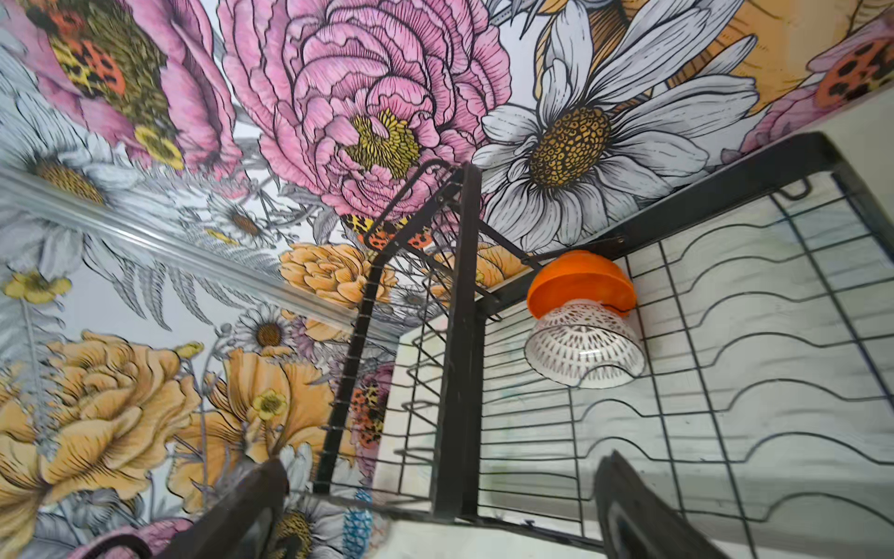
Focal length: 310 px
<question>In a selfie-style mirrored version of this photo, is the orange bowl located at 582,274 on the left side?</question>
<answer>yes</answer>
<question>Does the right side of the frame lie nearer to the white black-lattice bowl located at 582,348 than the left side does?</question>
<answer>yes</answer>
